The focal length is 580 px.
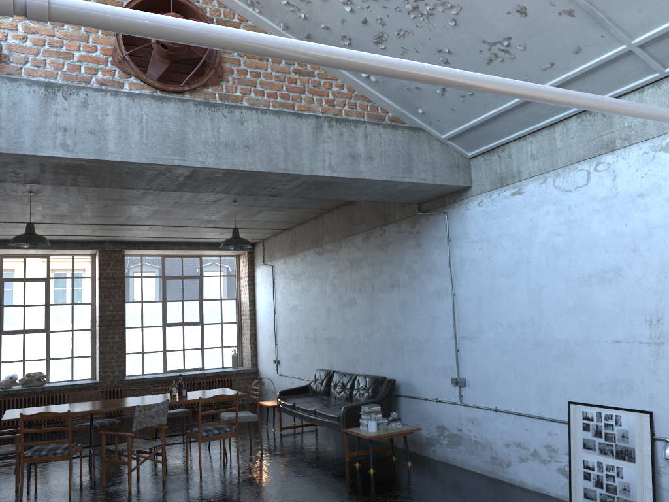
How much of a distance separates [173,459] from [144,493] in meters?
1.66

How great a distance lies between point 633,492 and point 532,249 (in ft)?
8.04

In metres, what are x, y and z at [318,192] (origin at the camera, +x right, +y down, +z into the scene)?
(-0.19, -0.70, 6.95)

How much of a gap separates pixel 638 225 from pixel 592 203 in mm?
534

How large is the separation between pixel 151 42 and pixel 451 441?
5.81 m

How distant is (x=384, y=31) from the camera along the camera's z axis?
558cm

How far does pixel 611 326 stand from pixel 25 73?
572cm

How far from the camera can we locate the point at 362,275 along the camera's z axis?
31.1 ft

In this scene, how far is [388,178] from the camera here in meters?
6.53

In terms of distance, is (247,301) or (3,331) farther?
(247,301)

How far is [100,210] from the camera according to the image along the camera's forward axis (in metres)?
9.59

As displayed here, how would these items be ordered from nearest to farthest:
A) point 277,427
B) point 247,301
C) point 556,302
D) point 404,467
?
point 556,302
point 404,467
point 277,427
point 247,301

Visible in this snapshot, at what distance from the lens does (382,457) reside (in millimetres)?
7932

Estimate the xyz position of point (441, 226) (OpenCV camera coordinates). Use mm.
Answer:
(1402, -322, 7603)

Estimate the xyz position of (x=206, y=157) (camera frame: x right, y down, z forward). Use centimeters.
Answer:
(-124, -91, 562)

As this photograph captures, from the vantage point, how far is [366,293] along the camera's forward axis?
30.7 feet

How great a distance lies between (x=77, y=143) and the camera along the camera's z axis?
16.8ft

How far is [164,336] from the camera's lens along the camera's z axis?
1403 centimetres

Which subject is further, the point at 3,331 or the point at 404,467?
the point at 3,331

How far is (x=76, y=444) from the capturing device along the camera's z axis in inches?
284

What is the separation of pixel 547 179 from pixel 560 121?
59 centimetres

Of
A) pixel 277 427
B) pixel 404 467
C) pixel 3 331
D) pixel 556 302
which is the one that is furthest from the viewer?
pixel 3 331

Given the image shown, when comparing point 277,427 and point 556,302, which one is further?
point 277,427
